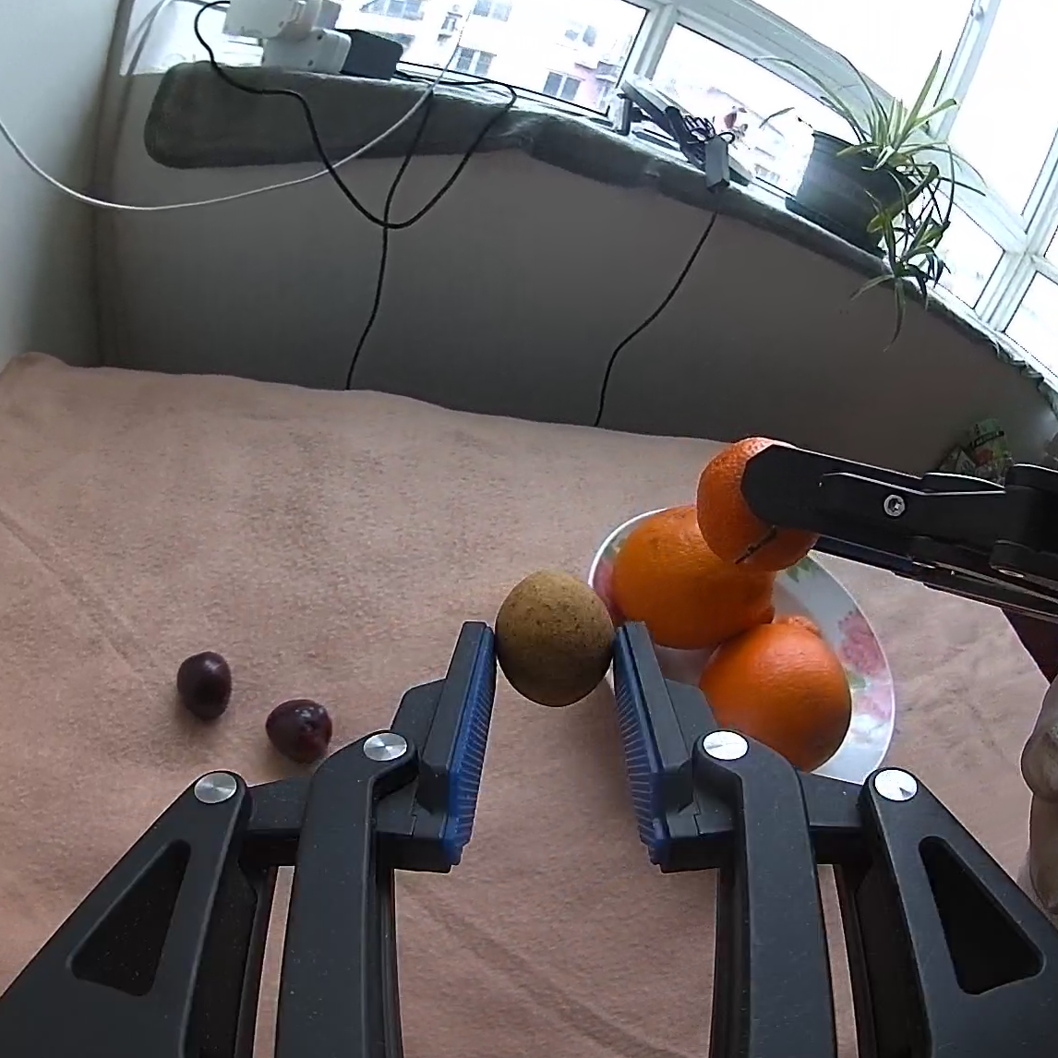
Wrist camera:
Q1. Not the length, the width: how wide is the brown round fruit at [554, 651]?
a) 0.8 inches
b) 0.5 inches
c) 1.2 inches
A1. c

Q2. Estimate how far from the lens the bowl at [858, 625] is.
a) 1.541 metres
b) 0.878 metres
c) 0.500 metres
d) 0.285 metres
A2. d

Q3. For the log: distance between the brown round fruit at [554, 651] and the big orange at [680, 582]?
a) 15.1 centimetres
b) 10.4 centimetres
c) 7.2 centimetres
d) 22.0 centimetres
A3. b

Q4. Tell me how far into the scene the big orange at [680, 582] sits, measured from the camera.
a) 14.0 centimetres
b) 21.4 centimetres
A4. b

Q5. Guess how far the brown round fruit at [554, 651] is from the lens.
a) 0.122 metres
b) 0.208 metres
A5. a

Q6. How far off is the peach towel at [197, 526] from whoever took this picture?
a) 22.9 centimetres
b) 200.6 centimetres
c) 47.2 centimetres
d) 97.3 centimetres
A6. a

